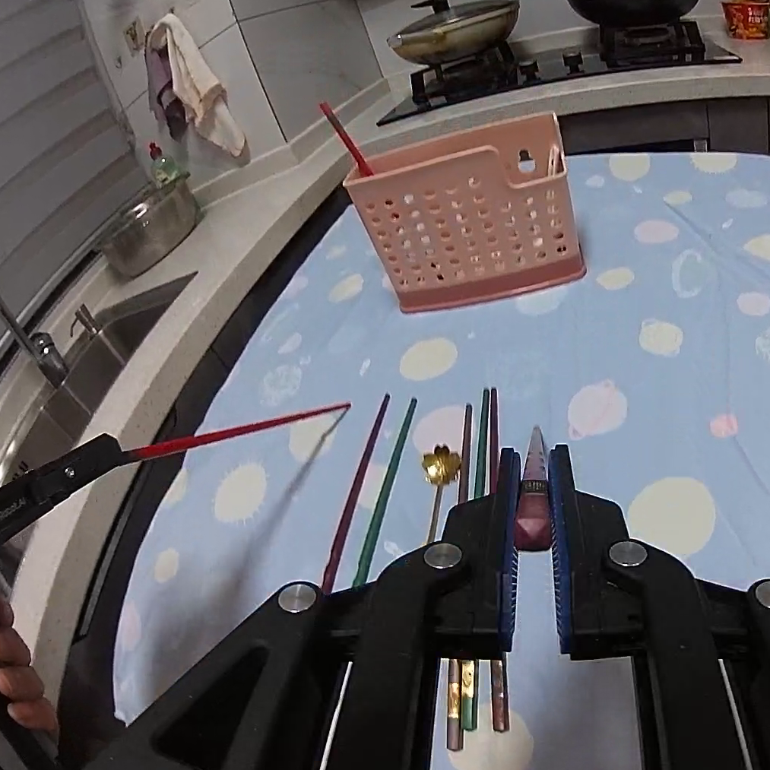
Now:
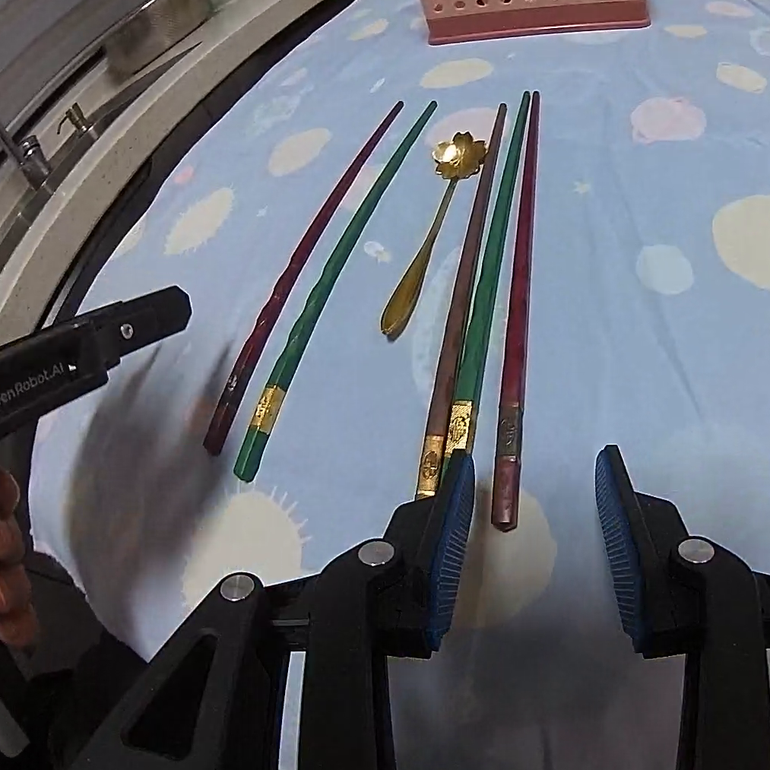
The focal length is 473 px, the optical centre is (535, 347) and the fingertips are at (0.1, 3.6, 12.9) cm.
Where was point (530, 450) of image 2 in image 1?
[513, 682]
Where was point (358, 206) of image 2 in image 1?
[373, 506]
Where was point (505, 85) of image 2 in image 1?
[469, 378]
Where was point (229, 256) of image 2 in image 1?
[276, 534]
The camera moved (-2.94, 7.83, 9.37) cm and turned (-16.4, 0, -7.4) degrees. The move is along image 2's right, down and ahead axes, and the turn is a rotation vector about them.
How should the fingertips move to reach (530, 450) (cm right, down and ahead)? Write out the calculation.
Same point in image 1: (513, 682)
Lens distortion: too large to triangulate
Estimated depth ≈ 14.6 cm
Right of the camera = (x − centre x) × depth ÷ focal length = (530 − 535) × 14.6 ÷ 473 = -0.2 cm
Down from the camera = (y − centre y) × depth ÷ focal length = (450 − 347) × 14.6 ÷ 473 = 3.2 cm
Offset = (right, down, depth) − fingertips = (-0.2, 3.2, 14.6) − (0.1, 3.6, 12.9) = (-0.3, -0.4, 1.7) cm
Between the fingers? no
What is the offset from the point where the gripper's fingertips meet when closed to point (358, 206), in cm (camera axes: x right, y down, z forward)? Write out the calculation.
Same point in image 1: (373, 506)
Lens distortion: too large to triangulate
Estimated depth ≈ 22.4 cm
Right of the camera ≈ -9.2 cm
Down from the camera ≈ -7.3 cm
Offset = (right, down, depth) − fingertips = (-9.2, -7.3, 22.4) − (0.1, 3.6, 12.9) = (-9.3, -10.9, 9.5) cm
Between the fingers? no
